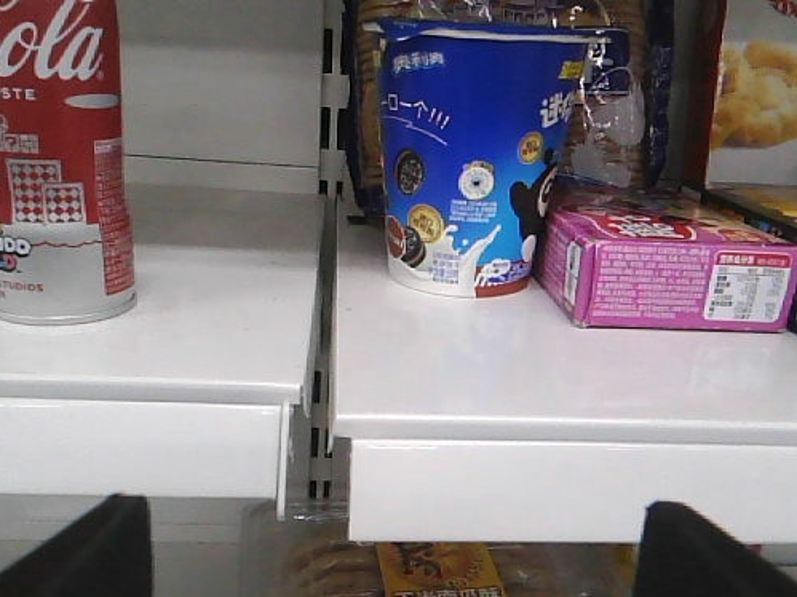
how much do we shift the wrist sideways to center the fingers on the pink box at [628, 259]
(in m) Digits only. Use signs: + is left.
-0.087

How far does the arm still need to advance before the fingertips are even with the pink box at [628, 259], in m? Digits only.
0.192

